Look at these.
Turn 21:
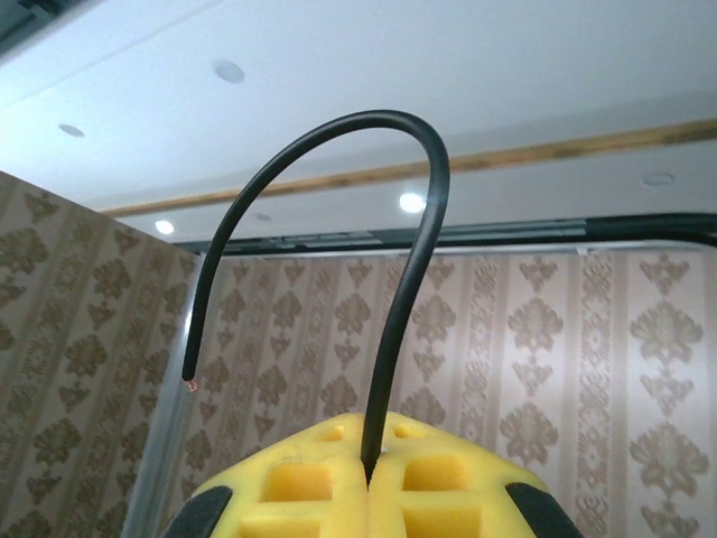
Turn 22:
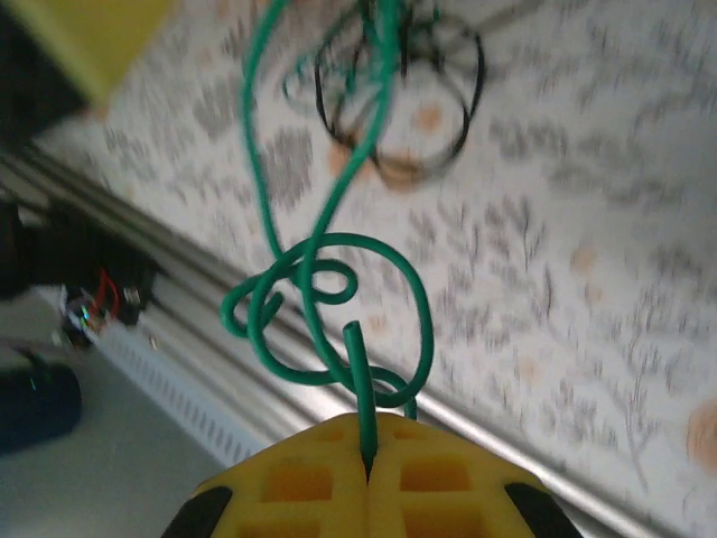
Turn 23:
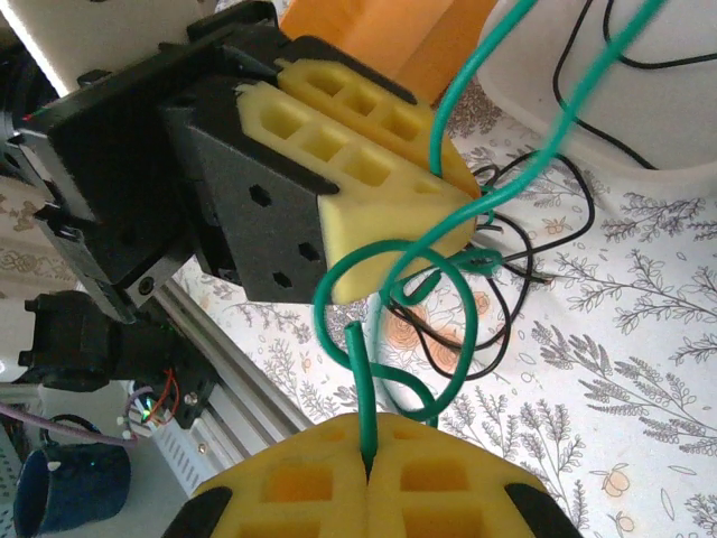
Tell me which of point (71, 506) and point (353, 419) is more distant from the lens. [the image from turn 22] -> point (71, 506)
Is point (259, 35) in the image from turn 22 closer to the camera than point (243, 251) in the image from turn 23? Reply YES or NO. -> NO
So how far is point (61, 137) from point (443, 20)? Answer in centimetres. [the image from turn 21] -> 264.6
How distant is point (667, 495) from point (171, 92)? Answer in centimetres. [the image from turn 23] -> 27.6
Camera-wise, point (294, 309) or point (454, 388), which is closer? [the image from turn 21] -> point (454, 388)
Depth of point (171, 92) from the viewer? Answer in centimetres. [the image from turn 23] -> 10.5
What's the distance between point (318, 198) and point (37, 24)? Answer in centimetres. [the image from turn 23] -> 7.7
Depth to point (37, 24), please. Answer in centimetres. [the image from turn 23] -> 9.9
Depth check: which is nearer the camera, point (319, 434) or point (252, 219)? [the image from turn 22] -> point (319, 434)
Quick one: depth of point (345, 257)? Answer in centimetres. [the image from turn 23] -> 9.9
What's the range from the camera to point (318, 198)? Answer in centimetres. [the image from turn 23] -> 9.2
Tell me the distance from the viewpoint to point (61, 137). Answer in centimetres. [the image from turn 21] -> 287.6
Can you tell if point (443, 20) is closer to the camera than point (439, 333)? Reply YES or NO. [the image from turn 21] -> NO
